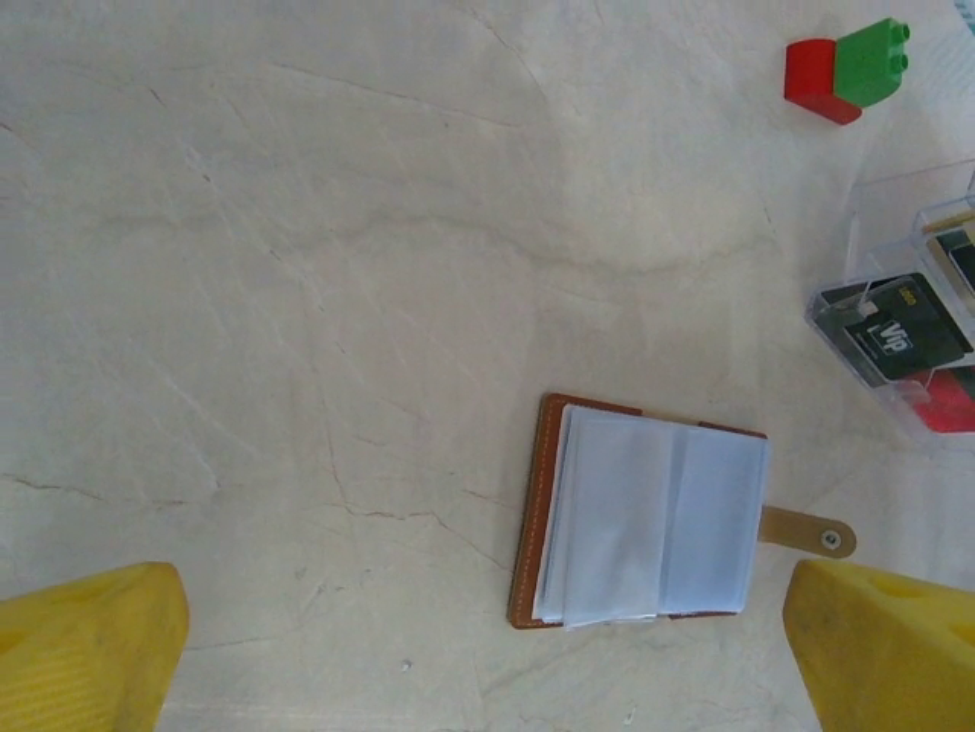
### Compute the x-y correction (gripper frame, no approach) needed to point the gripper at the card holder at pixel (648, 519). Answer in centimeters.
The sideways and vertical offset from the gripper's axis to the card holder at pixel (648, 519) is 8.2 cm to the right and 12.0 cm down.

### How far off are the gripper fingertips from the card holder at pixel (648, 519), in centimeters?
The card holder at pixel (648, 519) is 21.6 cm away.

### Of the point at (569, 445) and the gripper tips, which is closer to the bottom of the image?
The gripper tips are closer to the bottom edge than the point at (569, 445).

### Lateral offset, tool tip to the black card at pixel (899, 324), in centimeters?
Something like 25.3 cm to the right.

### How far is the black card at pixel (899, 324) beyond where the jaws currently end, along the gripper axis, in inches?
Around 10.4 in forward.

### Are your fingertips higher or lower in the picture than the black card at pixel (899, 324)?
The fingertips are lower in the picture.

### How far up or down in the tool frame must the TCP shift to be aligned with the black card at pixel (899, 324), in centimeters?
The gripper's vertical error to the black card at pixel (899, 324), expressed in its own frame, is 6.0 cm down.

